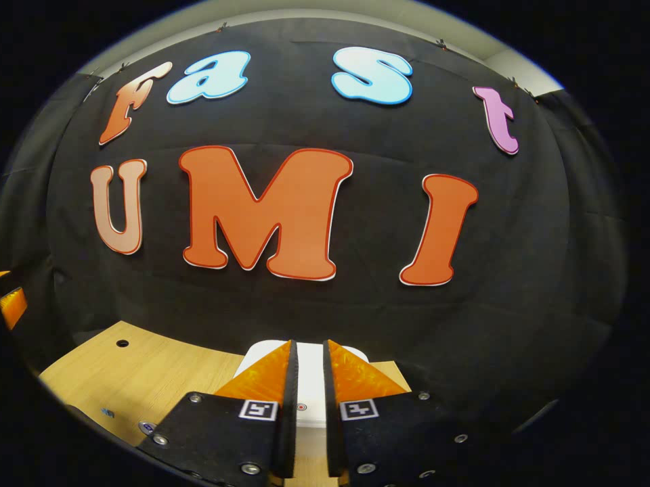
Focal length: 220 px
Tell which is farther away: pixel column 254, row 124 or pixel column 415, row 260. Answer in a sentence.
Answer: My answer is pixel column 415, row 260.
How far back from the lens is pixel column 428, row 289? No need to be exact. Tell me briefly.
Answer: 20 inches.
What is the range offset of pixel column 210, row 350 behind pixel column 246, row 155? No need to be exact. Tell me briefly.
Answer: 9 inches, approximately.
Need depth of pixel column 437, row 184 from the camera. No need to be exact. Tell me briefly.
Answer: Close to 17 inches.
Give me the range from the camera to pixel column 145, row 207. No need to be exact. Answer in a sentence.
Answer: It's roughly 16 inches from the lens.
